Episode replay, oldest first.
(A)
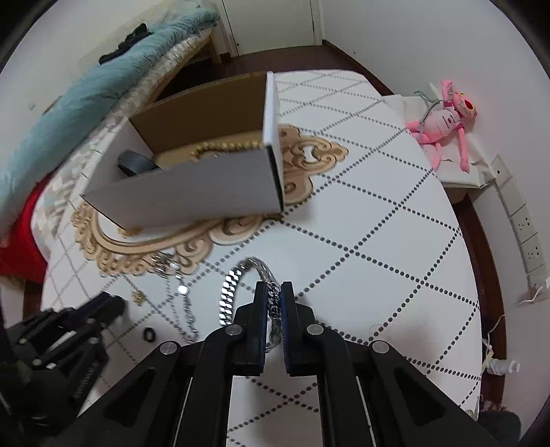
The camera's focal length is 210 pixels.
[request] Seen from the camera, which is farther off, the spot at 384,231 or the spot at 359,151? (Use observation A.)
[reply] the spot at 359,151
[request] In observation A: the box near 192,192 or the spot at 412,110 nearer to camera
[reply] the box near 192,192
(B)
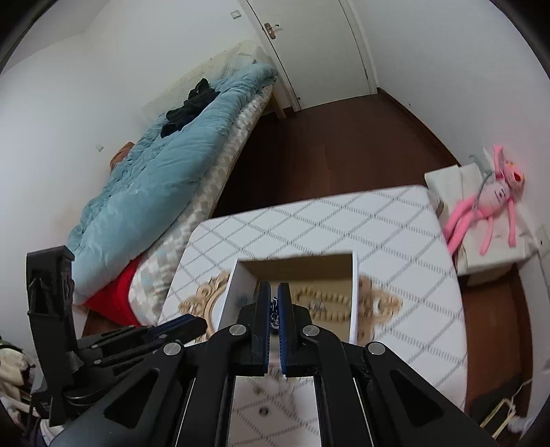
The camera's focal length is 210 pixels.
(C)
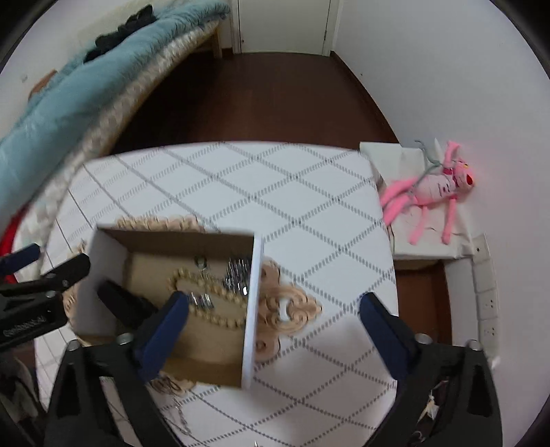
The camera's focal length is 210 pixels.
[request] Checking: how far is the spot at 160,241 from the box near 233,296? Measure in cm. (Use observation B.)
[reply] 36.6 centimeters
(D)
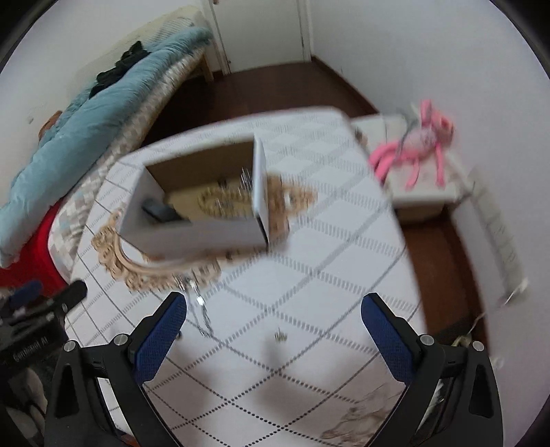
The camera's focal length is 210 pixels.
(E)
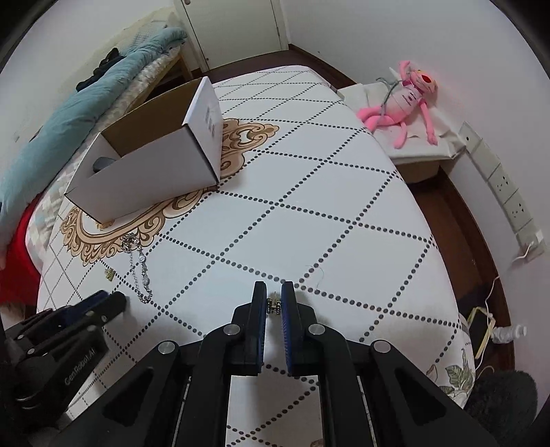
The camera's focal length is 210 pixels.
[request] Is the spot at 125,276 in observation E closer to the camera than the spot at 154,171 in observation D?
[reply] yes
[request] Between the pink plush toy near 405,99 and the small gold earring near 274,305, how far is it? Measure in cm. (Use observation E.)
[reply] 72.7 centimeters
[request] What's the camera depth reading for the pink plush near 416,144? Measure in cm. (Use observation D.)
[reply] 56.0 centimeters
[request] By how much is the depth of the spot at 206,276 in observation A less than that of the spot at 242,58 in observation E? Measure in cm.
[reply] 147.6 centimeters
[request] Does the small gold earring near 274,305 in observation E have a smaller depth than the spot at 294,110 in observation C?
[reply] yes
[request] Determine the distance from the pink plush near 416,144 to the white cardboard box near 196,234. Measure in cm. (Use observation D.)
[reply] 73.7 centimeters
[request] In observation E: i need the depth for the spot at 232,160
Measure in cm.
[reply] 20.5 centimeters
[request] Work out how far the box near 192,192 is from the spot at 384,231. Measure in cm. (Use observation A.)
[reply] 14.8 centimeters
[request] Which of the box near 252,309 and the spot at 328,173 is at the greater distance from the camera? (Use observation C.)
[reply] the spot at 328,173
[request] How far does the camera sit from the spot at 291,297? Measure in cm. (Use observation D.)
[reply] 21.9 centimeters
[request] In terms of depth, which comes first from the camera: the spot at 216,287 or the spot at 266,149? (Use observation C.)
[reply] the spot at 216,287
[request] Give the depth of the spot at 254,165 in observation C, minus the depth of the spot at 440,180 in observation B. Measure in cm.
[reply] -30.1 centimeters
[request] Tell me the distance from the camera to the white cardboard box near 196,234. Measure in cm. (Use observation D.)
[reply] 21.6 centimeters
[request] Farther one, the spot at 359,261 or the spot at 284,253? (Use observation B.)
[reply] the spot at 284,253
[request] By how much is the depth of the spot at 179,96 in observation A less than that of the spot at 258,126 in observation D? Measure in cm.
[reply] 20.0 centimeters
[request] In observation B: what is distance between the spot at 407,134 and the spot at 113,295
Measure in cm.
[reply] 176.0 centimeters
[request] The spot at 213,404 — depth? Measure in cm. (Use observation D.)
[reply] 16.9 centimeters
